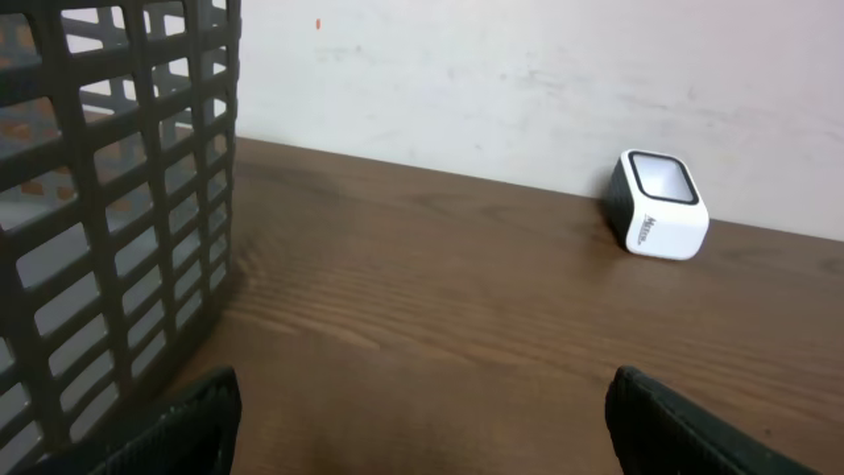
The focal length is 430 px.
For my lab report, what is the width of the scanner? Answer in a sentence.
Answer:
I'd say 4.8 inches.
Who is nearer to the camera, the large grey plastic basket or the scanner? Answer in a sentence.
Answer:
Pretty sure it's the large grey plastic basket.
